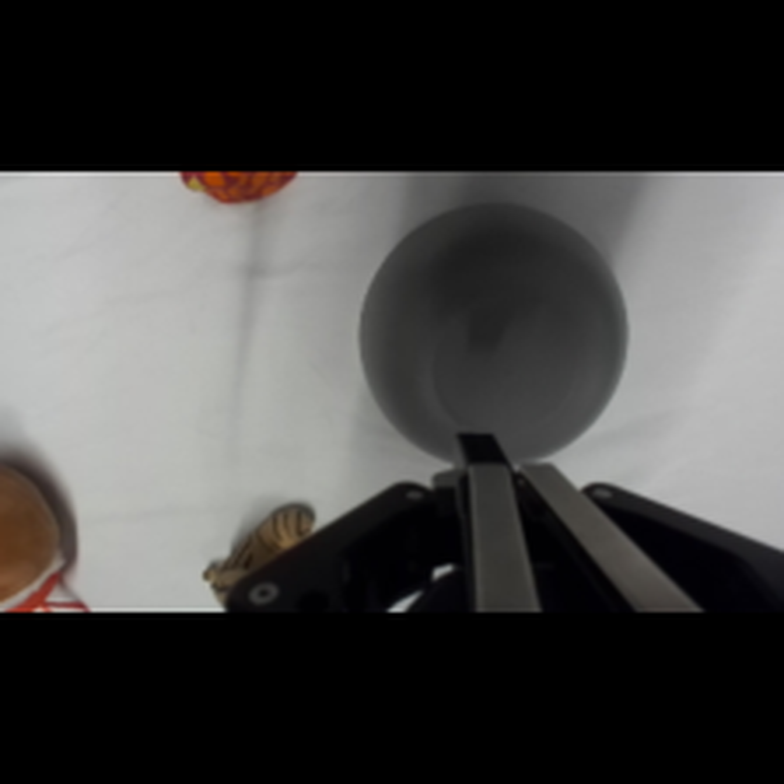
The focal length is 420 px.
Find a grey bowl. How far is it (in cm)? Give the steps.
Position in the image: (502, 320)
Edges: (362, 332), (624, 332)
Apparent size = 624 - 362 = 262 px
Physical size ≈ 15.0 cm
Distance = focal length × physical size / apparent size = 420 × 15.0 / 262 = 24.0 cm
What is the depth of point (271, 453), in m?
0.315
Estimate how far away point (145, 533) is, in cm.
33.9
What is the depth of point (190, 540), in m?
0.341
